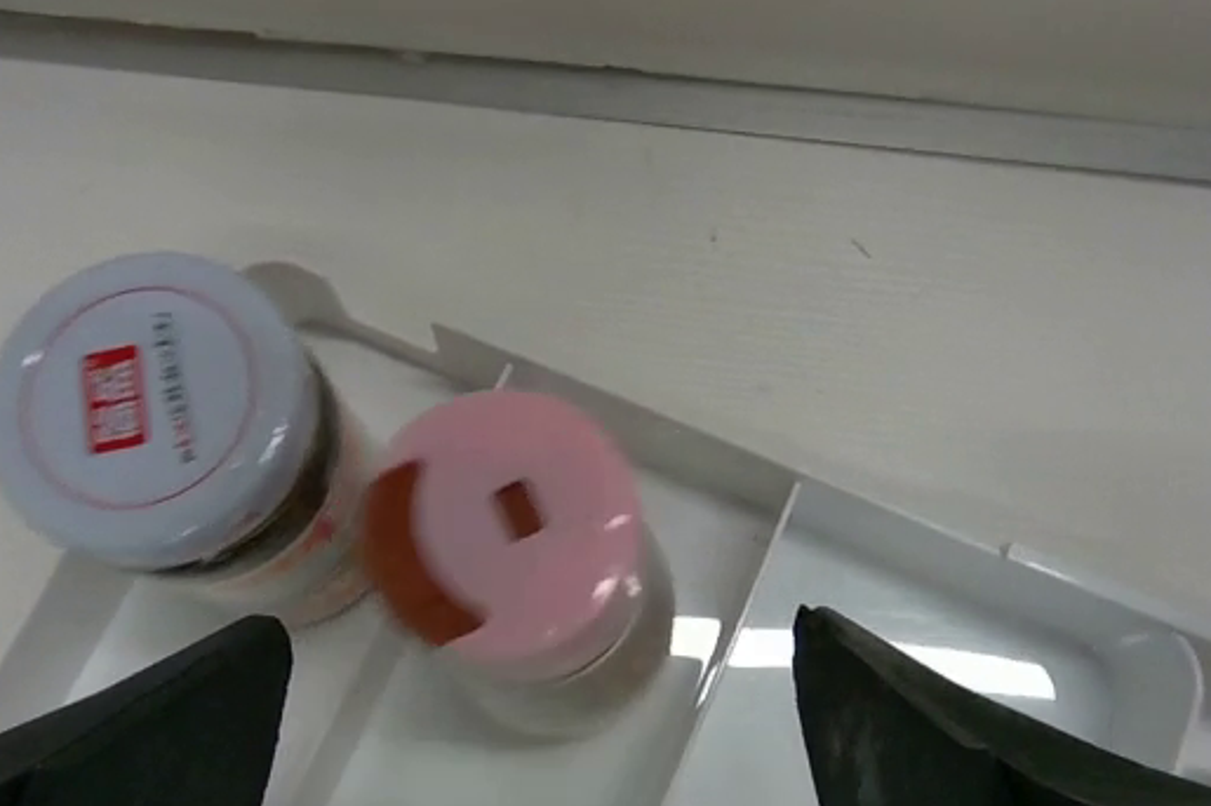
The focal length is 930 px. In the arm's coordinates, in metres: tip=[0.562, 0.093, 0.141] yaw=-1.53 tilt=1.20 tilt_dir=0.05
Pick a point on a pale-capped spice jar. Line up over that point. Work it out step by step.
Pale-capped spice jar: at (168, 428)
Going straight down, the gripper lands at: (538, 632)
Error right in the picture ~ -0.068 m
Error up in the picture ~ 0.040 m
Picture right, in the arm's axes = (cos(yaw), sin(yaw)) = (cos(-1.53), sin(-1.53)) = (0.041, -0.999)
Picture up, in the arm's axes = (-sin(yaw), cos(yaw)) = (0.999, 0.041)
Move = error right * picture right + error up * picture up = -0.068 * (0.041, -0.999) + 0.040 * (0.999, 0.041) = (0.037, 0.070) m
Target = tip + move = (0.562, 0.093) + (0.037, 0.070) = (0.599, 0.163) m
Distance to move = sqrt(0.037**2 + 0.070**2) = 0.079 m
Already lined up (within 0.02 m)? 0.079 >= 0.02, so no
